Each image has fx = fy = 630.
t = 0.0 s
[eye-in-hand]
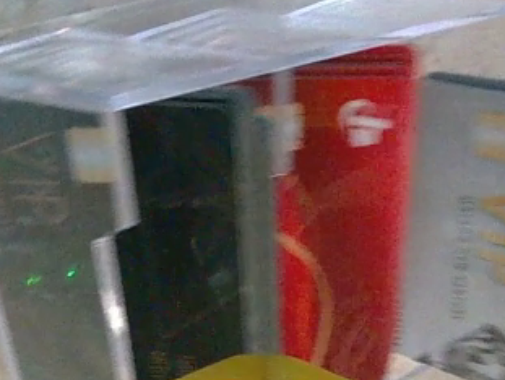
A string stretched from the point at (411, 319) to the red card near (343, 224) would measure 4.8 centimeters.
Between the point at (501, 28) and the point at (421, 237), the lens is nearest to the point at (421, 237).
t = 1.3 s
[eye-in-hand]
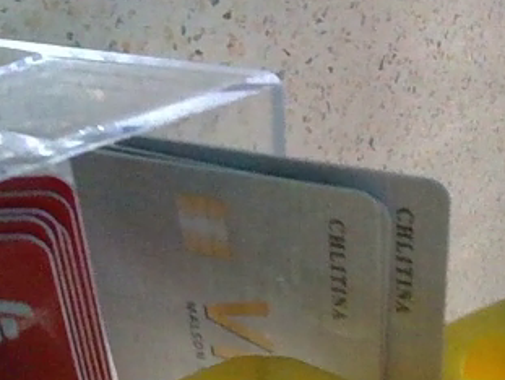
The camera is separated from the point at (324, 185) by 8.4 centimeters.
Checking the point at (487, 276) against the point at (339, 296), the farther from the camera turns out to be the point at (487, 276).
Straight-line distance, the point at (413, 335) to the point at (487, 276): 39.4 centimeters.
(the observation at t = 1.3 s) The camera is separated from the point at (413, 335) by 9.1 centimeters.
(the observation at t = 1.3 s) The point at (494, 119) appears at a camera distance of 36.1 centimeters.
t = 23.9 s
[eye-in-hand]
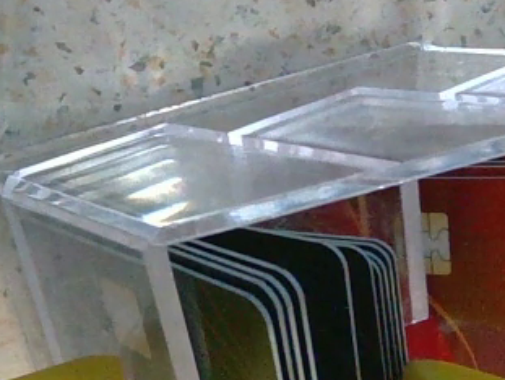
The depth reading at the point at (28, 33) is 10.4 centimeters.
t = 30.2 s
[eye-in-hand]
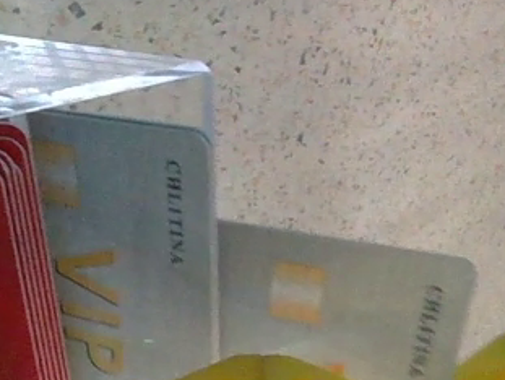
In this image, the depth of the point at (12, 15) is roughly 14.7 centimeters.
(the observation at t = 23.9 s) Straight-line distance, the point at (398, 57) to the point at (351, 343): 7.6 centimeters.
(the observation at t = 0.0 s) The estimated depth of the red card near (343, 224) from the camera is 14.1 centimeters.
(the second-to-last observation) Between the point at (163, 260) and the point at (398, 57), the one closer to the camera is the point at (163, 260).
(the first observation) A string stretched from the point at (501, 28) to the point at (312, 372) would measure 24.5 centimeters.
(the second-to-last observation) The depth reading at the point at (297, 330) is 7.2 centimeters.
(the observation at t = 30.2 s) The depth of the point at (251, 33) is 20.9 centimeters.
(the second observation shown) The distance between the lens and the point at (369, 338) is 9.3 centimeters.
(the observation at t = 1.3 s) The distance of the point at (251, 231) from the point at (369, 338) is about 2.3 centimeters.
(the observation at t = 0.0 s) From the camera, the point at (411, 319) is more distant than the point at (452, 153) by 2.7 centimeters.
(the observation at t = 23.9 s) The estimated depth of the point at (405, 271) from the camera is 9.8 centimeters.
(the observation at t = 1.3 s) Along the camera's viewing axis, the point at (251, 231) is 9.2 centimeters out.
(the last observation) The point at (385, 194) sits 31.8 centimeters from the camera.
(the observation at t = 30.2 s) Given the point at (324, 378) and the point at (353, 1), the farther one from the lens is the point at (353, 1).
